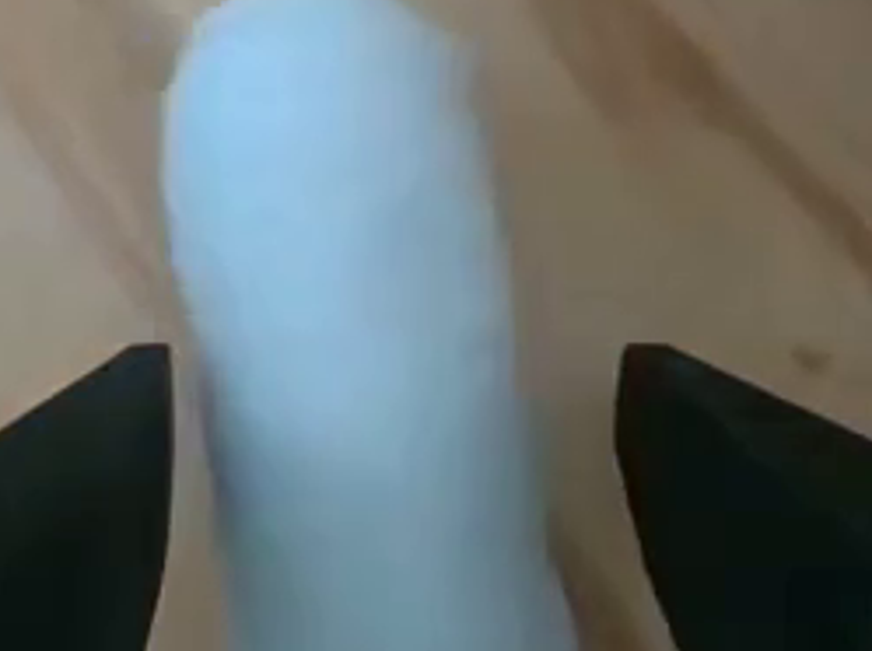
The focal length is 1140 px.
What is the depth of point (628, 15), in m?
0.136
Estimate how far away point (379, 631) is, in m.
0.105
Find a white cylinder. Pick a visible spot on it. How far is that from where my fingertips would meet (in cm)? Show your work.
Where the fingertips would meet: at (392, 389), depth ≈ 10.9 cm
White cylinder: at (362, 383), depth ≈ 11.0 cm
Forward = object depth - fingertip depth = 11.0 - 10.9 = 0.1 cm
Right of the fingertips ≈ -0.3 cm
Down from the fingertips ≈ 0.0 cm
Straight-line distance = √(forward² + right² + down²) = √(0.1² + (-0.3)² + 0.0²) = 0.3 cm
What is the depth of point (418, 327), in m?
0.112
